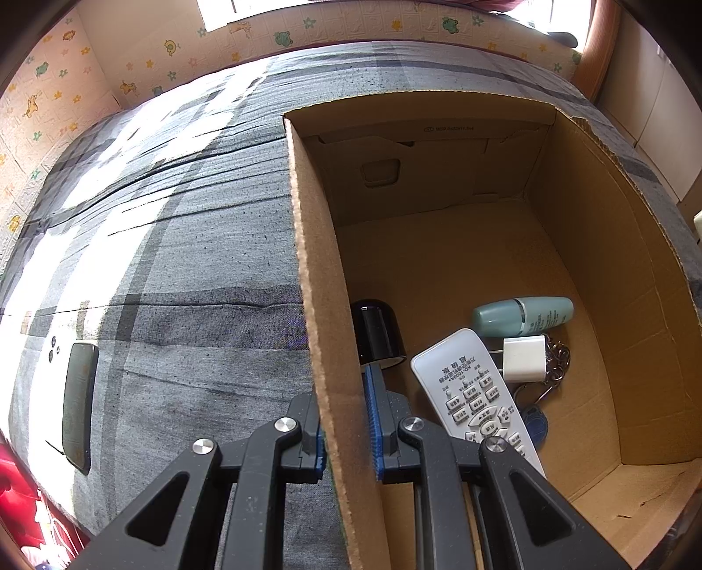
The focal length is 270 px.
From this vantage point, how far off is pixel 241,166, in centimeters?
roughly 30.2 centimeters
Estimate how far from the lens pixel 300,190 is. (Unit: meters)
roughly 0.106 meters
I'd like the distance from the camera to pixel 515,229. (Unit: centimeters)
roughly 21.0 centimeters
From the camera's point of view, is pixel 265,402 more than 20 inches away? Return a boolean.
false
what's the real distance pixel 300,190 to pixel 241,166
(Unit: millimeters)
roughly 263 millimeters
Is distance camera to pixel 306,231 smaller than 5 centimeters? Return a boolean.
false
